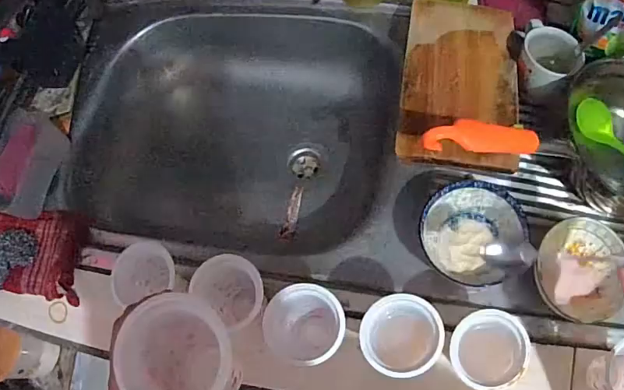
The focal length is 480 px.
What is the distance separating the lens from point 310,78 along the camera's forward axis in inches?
29.23

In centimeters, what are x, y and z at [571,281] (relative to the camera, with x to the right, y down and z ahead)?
(27.9, 8.7, 45.6)

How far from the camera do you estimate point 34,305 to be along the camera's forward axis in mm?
541

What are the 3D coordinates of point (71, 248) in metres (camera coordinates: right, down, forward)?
(-0.314, 0.056, 0.565)

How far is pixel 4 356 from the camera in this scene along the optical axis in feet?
3.780

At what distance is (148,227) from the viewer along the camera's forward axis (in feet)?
2.357

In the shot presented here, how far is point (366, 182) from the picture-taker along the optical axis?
0.698 m

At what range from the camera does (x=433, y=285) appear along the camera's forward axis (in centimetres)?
50.8

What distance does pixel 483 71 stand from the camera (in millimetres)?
526

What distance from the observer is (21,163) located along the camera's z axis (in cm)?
56.5

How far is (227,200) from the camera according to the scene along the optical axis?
0.712 m
